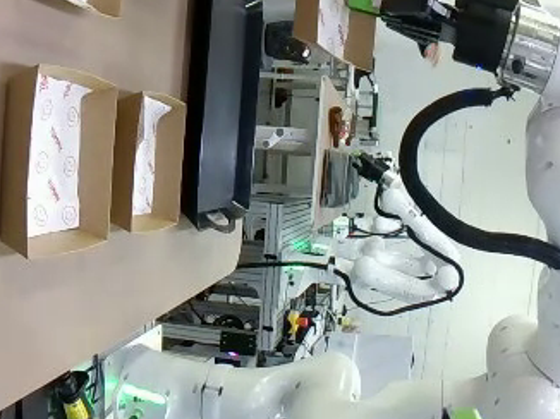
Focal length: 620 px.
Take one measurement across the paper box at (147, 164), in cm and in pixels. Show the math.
True size ≈ 15.4 cm
Opposite edges: (143, 230), (153, 93)
Apparent size = sqrt((153 - 143)^2 + (230 - 93)^2) = 137 px
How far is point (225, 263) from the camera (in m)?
1.045
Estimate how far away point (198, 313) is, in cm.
276.0
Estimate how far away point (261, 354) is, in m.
2.562
